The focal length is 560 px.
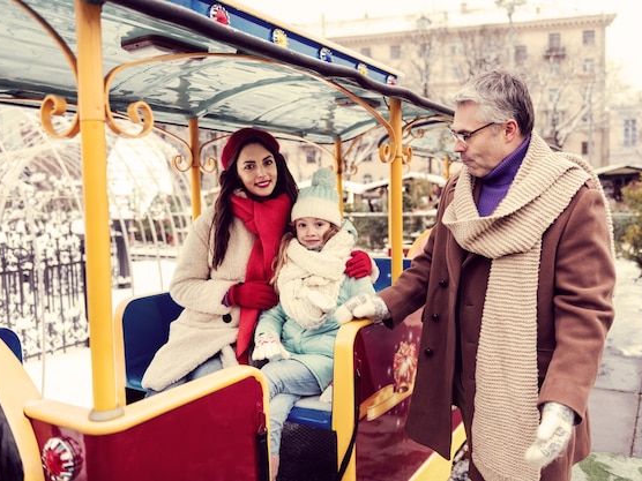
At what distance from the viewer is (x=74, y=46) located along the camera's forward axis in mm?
2587

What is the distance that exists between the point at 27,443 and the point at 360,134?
383 centimetres

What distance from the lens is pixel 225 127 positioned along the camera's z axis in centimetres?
480

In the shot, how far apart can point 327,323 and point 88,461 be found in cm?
169

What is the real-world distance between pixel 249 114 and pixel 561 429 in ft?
10.7

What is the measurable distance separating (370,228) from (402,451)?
11715 mm

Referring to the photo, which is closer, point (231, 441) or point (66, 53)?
point (66, 53)

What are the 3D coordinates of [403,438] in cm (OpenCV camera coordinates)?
(48, 116, 328)

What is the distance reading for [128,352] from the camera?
11.9 feet

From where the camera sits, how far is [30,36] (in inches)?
92.7

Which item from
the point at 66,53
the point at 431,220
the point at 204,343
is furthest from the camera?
the point at 431,220

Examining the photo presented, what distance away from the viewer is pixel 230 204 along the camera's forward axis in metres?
3.26

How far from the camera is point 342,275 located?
10.2 feet

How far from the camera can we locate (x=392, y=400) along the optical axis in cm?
314

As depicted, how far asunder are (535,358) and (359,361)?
0.95 meters

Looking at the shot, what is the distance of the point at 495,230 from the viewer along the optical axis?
2036mm

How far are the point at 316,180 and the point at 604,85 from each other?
106 ft

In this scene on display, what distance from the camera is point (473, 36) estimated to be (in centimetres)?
2810

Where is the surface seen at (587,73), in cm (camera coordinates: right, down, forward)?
(1697, -1067, 3548)

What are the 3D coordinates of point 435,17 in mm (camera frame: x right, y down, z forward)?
(6922, -13424, 33654)

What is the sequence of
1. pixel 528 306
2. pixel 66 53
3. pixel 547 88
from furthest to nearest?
1. pixel 547 88
2. pixel 528 306
3. pixel 66 53

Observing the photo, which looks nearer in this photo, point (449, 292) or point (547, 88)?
point (449, 292)

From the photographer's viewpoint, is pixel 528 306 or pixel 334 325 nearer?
pixel 528 306
